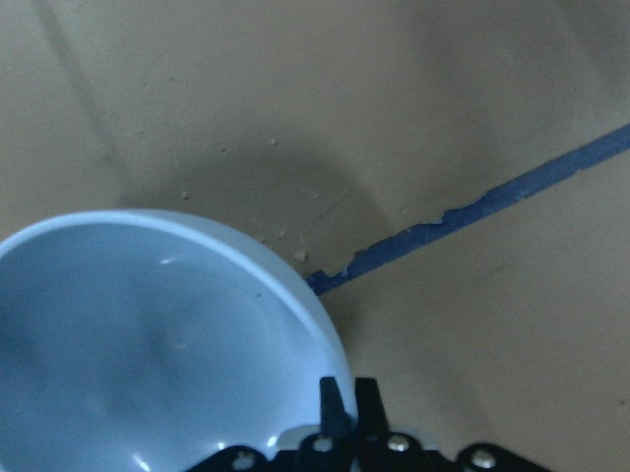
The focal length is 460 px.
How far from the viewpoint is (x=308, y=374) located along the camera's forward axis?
0.603 ft

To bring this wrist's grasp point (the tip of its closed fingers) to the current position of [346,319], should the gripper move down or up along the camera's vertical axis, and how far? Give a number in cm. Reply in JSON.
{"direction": "up", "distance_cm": 2.1}

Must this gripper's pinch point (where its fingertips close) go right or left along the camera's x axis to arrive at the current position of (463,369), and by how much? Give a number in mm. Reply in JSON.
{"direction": "right", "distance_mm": 53}

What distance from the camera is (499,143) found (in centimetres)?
19.9

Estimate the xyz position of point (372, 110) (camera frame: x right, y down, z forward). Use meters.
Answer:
(0.023, -0.055, 0.199)

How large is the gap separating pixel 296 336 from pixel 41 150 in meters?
0.141

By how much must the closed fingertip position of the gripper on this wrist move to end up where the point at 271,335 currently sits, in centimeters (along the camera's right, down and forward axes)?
(-3.2, -1.5, 3.4)

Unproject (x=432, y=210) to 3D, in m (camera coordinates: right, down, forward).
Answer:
(0.050, -0.011, 0.201)

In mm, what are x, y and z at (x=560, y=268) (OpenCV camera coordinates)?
(107, 15, 202)

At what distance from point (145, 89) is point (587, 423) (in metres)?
0.249

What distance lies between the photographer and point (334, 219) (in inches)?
7.95

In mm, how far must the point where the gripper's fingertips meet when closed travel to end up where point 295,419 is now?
37

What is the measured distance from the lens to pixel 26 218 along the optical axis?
0.674ft

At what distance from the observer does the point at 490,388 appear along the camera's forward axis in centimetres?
20.6

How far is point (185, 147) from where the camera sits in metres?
0.202

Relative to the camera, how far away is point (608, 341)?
20.4 cm

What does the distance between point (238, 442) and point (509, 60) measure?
0.201 meters

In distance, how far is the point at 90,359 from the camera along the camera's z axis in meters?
0.188

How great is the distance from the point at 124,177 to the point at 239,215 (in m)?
0.054

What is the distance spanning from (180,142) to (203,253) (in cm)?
5.2

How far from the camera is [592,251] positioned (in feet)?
0.661

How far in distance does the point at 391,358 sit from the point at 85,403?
0.427 ft
